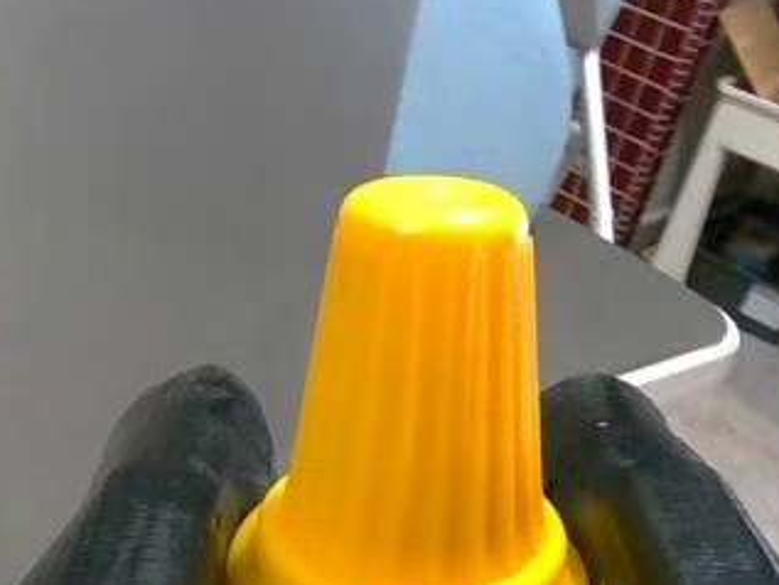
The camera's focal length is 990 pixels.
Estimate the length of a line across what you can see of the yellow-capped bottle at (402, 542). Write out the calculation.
True size ≈ 2.5 cm
Opposite edges: (235, 540), (569, 545)
Apparent size = √((569 - 235)² + (545 - 540)²) = 334 px
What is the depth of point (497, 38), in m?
0.864
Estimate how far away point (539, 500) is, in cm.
7.0
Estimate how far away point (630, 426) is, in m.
0.084
